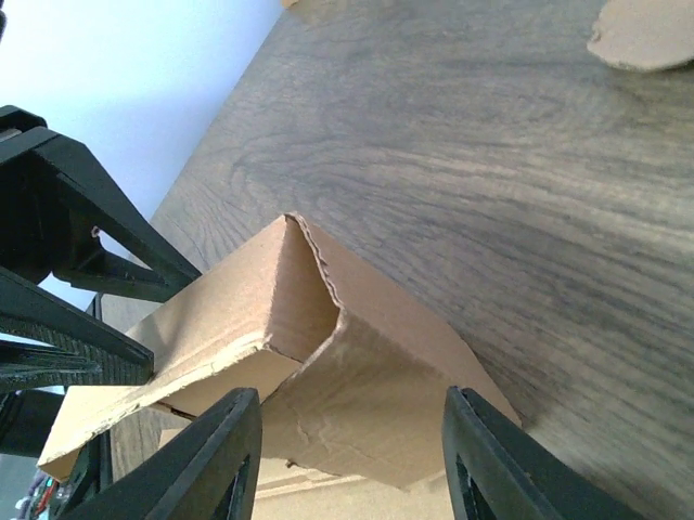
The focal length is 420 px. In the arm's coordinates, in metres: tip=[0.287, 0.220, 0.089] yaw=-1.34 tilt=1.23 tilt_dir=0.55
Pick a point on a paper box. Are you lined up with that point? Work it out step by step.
Paper box: at (350, 365)
Going straight down, the gripper lands at: (508, 472)
Offset right in the image: about -0.001 m
Offset up in the image: about 0.012 m
Image right, in the arm's axes = (cos(yaw), sin(yaw)) = (cos(-1.34), sin(-1.34)) = (0.229, -0.973)
Image up, in the arm's axes = (-sin(yaw), cos(yaw)) = (0.973, 0.229)
Move = offset right * image right + offset up * image up = -0.001 * (0.229, -0.973) + 0.012 * (0.973, 0.229) = (0.011, 0.004) m
Target = tip + move = (0.287, 0.220) + (0.011, 0.004) = (0.298, 0.224) m
Length of the move = sqrt(0.011^2 + 0.004^2) = 0.012 m
Lined up (within 0.02 m)? 0.012 < 0.02, so yes
